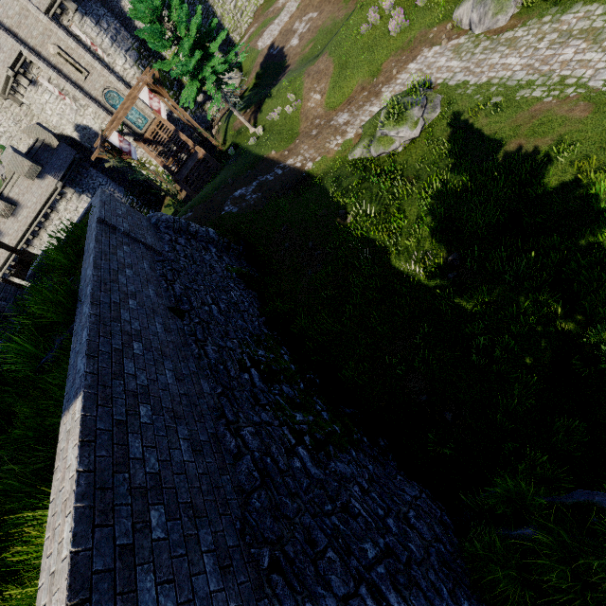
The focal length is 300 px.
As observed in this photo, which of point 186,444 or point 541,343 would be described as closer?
point 186,444

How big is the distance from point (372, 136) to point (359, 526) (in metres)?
15.4

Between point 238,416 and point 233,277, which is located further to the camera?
point 233,277

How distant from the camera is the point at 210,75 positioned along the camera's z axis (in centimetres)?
1981

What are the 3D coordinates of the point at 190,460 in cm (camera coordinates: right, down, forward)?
(-157, 221, 425)

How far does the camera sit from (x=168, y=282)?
8.66 meters

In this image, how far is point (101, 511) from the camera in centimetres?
300

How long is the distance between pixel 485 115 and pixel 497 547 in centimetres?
1364

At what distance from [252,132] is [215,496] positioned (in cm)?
2563

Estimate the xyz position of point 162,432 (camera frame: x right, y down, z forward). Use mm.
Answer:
(-1998, 1836, 4305)

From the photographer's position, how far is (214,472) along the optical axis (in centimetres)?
437

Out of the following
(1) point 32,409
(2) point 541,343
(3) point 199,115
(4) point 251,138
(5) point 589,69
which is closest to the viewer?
(1) point 32,409

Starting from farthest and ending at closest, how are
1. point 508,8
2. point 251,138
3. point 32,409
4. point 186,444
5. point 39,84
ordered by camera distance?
point 39,84, point 251,138, point 508,8, point 32,409, point 186,444

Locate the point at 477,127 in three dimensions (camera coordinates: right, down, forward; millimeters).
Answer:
(6734, -6771, 11680)

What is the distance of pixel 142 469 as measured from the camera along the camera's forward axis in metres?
3.65

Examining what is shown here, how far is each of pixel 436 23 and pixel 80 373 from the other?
870 inches

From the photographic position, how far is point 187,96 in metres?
21.1

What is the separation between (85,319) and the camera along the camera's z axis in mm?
5219

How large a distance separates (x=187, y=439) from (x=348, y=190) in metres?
12.0

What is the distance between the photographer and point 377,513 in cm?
546

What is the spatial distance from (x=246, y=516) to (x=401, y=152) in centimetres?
1459

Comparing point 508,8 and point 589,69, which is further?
point 508,8

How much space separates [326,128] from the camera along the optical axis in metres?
18.2
